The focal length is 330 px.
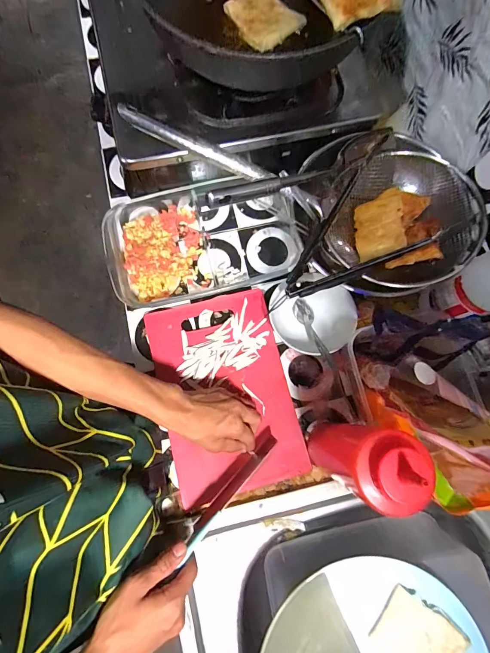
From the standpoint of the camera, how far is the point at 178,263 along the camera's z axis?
0.52 meters

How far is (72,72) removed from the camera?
1527 mm

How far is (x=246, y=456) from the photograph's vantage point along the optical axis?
1.526 ft

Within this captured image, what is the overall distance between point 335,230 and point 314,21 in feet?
0.89

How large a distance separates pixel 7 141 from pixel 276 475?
1.89m

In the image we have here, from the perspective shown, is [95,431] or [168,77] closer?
[95,431]

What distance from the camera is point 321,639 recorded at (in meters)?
0.39

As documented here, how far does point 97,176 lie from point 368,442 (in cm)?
150.4

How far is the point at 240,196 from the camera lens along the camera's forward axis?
0.39 m

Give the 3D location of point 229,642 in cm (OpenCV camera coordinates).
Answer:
(-2.0, 39.9, 41.9)

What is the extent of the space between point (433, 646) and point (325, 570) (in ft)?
0.45

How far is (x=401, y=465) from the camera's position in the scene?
263 mm

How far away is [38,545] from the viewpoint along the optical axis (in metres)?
0.27

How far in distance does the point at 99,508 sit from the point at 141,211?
16.65 inches

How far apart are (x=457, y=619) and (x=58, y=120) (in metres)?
2.03

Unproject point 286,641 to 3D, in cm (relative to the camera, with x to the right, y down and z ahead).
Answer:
(4.7, 36.0, 38.1)

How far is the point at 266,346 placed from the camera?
1.662 feet

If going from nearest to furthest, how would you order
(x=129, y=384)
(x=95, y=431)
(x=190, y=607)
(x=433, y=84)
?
(x=95, y=431) < (x=129, y=384) < (x=190, y=607) < (x=433, y=84)

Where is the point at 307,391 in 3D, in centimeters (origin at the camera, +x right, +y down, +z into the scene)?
(9.3, 9.7, 49.5)

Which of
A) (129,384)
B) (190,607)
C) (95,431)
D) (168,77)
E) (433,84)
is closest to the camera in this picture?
(95,431)

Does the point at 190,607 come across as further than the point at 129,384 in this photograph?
Yes

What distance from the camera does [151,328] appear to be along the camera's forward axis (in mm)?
504
